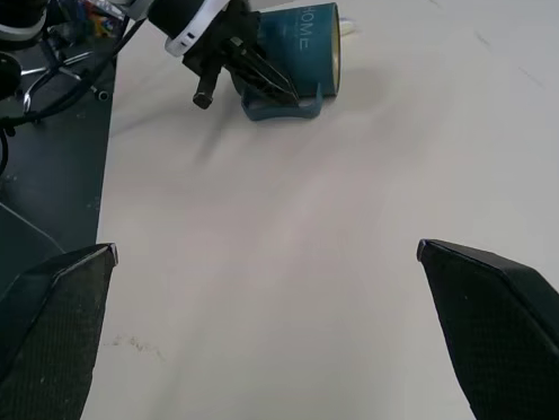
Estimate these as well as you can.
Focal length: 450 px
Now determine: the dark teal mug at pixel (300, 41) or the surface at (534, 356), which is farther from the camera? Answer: The dark teal mug at pixel (300, 41)
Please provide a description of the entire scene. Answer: A pale table occupies most of the view, with a dark floor, cables and some equipment visible to the left. Near the top, a black robotic gripper is positioned at a teal mug that lies on its side. Two dark gripper fingers extend into the view from the lower left and lower right.
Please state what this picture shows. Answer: The picture shows a robotic gripper at a mug lying on its side on a table, viewed from between the two dark fingers of another gripper.
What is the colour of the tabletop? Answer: The tabletop is white.
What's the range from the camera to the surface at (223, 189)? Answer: Approximately 368 mm
